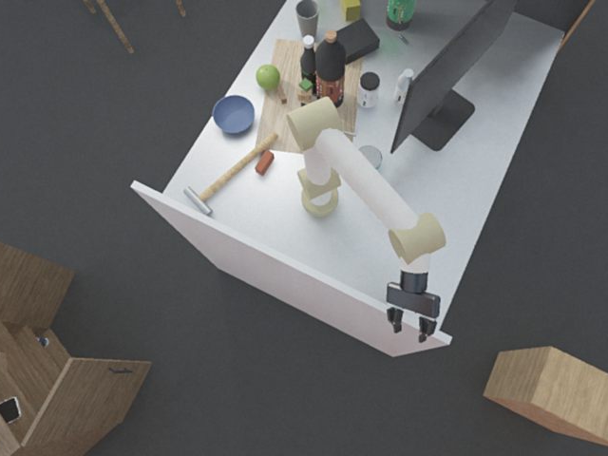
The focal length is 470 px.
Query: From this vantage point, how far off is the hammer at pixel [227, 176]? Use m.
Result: 1.47 m from the camera.
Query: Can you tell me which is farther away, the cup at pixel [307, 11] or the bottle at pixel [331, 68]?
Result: The cup is the farther one.
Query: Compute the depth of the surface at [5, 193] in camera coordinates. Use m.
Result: Its depth is about 2.54 m.
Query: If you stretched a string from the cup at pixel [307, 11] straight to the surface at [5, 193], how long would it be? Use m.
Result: About 1.91 m.
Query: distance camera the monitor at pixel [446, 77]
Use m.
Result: It's roughly 1.23 m from the lens.
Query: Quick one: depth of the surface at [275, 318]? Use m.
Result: About 2.28 m.
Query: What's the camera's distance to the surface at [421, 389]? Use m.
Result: Around 2.15 m.
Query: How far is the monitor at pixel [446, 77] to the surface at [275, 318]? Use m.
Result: I get 1.44 m.
